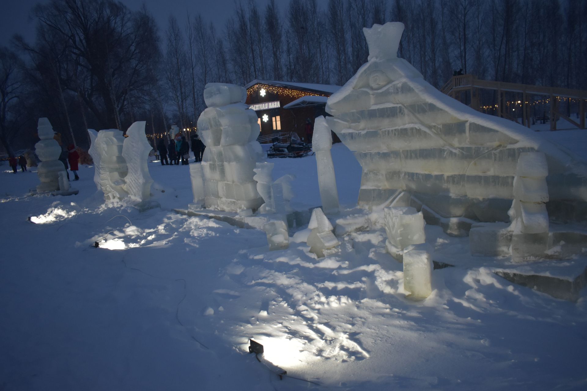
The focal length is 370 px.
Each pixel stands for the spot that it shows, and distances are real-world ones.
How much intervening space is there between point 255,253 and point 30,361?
2.84 m

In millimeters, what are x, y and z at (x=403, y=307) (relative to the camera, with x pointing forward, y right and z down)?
(3473, 1022, 1039)

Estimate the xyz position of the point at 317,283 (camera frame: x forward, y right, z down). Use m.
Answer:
(4.10, 0.26, 0.96)

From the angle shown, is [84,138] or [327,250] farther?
[84,138]

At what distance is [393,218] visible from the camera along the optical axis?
4.23 meters

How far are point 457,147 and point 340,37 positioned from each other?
28.6 meters

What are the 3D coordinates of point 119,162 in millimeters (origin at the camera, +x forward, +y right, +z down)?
(9812, -4545, -877)

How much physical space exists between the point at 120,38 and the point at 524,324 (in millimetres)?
30197

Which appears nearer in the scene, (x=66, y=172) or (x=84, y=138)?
(x=66, y=172)

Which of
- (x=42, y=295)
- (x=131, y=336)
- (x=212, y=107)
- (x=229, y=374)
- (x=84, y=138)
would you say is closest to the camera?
(x=229, y=374)

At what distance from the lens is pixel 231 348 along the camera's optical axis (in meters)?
3.07

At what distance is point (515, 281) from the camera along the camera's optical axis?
3.53 meters

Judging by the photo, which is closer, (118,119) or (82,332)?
(82,332)

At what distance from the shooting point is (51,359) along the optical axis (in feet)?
9.29

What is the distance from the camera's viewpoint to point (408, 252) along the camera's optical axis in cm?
356

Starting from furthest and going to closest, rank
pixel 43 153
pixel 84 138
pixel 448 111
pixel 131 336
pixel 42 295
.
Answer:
pixel 84 138
pixel 43 153
pixel 448 111
pixel 42 295
pixel 131 336

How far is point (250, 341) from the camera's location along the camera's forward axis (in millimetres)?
2959

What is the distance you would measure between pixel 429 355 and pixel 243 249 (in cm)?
323

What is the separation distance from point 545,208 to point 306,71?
2950cm

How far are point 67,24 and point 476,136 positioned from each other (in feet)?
100

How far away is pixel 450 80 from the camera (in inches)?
677

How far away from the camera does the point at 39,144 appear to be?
40.4ft

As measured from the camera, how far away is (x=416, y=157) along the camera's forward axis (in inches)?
205
